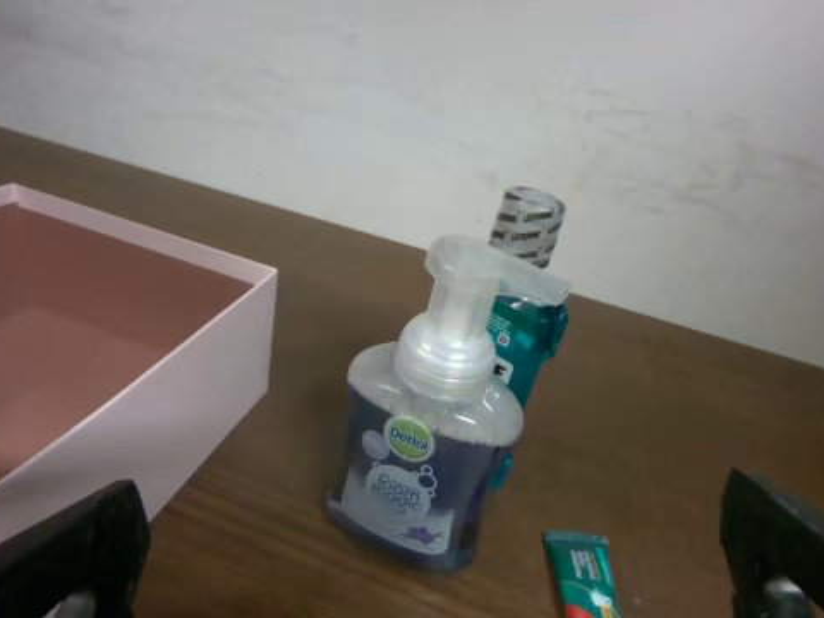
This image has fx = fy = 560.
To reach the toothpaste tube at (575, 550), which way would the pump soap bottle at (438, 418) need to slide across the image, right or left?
Right.
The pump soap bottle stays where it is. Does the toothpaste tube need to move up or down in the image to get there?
Up.
